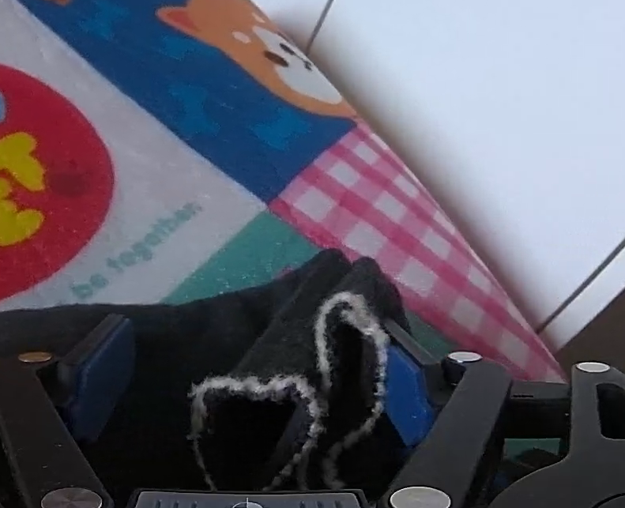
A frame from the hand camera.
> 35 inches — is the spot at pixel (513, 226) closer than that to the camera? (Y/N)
Y
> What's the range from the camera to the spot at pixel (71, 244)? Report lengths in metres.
0.195 metres
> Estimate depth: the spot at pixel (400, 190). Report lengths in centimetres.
30.1 centimetres
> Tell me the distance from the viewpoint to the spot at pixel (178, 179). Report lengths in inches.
9.4 inches
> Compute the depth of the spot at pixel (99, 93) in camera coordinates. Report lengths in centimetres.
24.6 centimetres
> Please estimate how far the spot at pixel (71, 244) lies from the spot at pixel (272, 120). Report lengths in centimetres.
13.0 centimetres
